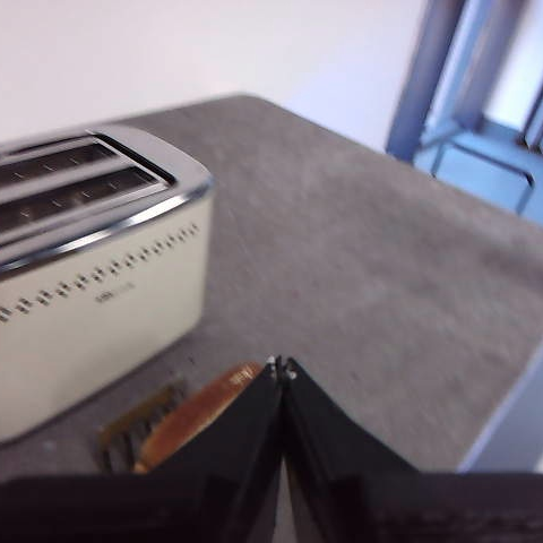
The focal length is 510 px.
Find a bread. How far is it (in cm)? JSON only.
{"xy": [196, 413], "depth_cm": 28.9}
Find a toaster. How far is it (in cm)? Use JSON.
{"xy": [60, 284], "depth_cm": 34.3}
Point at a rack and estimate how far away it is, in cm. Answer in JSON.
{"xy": [139, 422], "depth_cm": 43.2}
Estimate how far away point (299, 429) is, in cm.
9.6
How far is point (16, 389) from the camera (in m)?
0.37
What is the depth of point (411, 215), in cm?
80.9
